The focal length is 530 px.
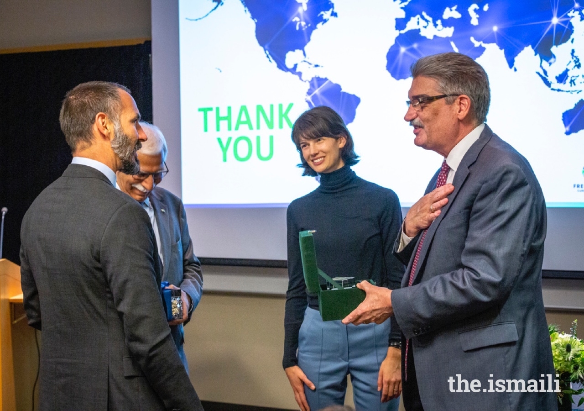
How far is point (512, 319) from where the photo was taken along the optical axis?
1.44 m

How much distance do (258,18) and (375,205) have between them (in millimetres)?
1675

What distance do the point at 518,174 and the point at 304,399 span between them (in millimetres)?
1140

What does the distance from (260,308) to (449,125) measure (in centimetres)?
222

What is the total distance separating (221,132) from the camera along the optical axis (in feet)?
10.7

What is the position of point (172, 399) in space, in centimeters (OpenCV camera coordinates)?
(-33, 53, 146)

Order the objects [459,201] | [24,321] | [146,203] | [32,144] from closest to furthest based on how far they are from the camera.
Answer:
[459,201] < [146,203] < [24,321] < [32,144]

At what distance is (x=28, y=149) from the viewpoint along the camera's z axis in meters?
3.95

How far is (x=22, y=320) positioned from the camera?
2.65 metres

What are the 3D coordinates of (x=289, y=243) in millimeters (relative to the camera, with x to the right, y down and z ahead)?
(-10, 154, 2158)

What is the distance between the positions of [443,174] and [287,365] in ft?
3.08

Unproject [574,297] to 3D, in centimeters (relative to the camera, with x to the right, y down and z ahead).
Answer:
(149, 49, 282)

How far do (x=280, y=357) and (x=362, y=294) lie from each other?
6.57 feet

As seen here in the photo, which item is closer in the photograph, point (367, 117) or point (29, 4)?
point (367, 117)

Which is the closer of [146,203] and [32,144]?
[146,203]

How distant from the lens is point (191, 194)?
131 inches

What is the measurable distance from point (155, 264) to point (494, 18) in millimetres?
2156

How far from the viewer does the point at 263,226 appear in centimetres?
324

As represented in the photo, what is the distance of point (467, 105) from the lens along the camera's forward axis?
1597mm

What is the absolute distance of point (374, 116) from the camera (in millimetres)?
2971

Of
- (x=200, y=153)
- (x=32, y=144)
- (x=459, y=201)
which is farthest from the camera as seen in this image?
(x=32, y=144)

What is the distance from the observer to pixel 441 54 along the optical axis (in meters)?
1.68

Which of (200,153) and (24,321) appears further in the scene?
(200,153)
